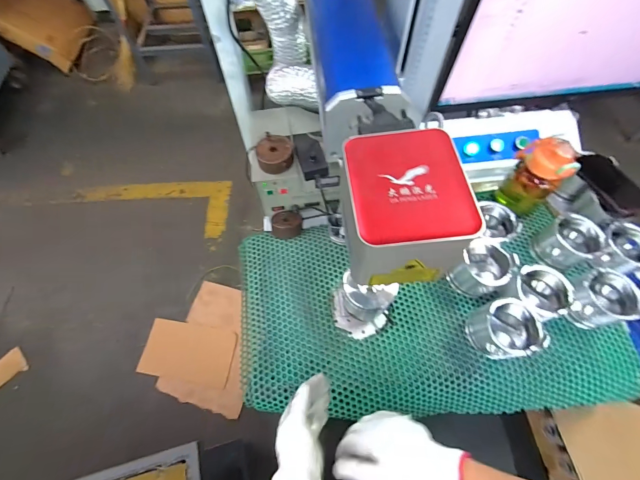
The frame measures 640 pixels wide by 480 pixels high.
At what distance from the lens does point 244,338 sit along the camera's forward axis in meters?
0.625

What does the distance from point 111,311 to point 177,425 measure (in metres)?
0.633

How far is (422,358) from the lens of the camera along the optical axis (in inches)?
23.32

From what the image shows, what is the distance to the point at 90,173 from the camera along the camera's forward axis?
1850mm

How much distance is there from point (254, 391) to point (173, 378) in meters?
1.002

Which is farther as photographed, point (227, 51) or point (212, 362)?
point (212, 362)

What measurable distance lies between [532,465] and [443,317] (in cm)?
95.6

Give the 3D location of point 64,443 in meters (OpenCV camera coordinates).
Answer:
(-1.144, 0.911, 1.343)

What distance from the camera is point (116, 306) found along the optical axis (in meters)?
1.510

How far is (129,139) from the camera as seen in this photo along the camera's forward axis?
190.8 cm

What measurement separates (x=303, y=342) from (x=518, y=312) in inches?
15.17

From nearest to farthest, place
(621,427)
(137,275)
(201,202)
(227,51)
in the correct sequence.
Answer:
(227,51) → (621,427) → (137,275) → (201,202)

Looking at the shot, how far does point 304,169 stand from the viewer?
62.9cm

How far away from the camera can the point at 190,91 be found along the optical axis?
197.2cm

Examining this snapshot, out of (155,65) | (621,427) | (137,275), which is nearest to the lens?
(621,427)

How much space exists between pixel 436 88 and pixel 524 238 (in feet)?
1.287

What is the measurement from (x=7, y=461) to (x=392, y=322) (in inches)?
71.68

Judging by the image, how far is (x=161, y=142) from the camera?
1.987m

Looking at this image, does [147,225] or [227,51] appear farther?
[147,225]

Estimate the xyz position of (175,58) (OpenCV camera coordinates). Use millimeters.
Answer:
(-964, -1203, 2038)

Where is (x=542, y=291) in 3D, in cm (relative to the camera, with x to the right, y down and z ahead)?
(40.6, 9.5, 61.3)

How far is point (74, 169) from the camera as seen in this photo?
6.011 ft
